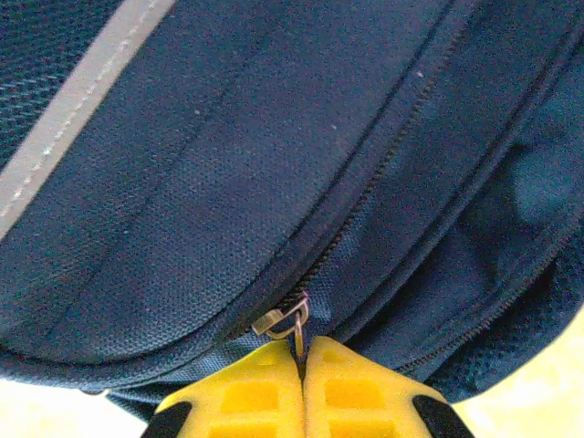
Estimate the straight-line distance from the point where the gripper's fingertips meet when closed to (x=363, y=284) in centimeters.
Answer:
2.7

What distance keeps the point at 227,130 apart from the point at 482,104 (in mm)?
70

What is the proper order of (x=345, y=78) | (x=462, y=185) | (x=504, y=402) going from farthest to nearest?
1. (x=504, y=402)
2. (x=462, y=185)
3. (x=345, y=78)

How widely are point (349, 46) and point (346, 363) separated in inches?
2.72

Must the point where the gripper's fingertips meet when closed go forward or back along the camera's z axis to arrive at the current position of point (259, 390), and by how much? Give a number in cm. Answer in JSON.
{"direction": "back", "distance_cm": 2.2}

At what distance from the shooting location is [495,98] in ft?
0.316

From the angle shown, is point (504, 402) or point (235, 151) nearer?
point (235, 151)

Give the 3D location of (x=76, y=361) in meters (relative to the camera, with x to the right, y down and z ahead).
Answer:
(-0.050, 0.032, 0.080)

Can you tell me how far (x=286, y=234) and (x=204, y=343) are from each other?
3.1 centimetres

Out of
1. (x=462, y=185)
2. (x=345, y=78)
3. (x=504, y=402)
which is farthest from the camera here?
(x=504, y=402)

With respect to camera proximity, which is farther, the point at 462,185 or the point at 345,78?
the point at 462,185

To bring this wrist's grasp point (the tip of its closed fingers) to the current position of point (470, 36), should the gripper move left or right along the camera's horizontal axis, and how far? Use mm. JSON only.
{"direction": "right", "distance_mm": 46}

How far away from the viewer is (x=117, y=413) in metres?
0.183

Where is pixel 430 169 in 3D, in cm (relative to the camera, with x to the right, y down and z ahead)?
(3.8, -1.4, 9.9)

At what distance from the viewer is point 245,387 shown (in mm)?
71

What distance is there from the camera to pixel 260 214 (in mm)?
80

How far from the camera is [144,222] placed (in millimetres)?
82

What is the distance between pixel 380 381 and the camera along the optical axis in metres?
0.069

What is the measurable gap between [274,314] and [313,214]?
0.086 feet

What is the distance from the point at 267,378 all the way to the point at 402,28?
3.11 inches

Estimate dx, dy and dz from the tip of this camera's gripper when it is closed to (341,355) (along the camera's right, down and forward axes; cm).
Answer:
(0.9, -0.6, -1.3)

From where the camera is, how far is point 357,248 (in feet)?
0.329

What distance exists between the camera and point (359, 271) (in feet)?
0.331

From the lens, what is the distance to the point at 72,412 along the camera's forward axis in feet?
0.601

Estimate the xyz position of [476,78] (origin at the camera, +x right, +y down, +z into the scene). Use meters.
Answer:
(0.050, -0.039, 0.097)
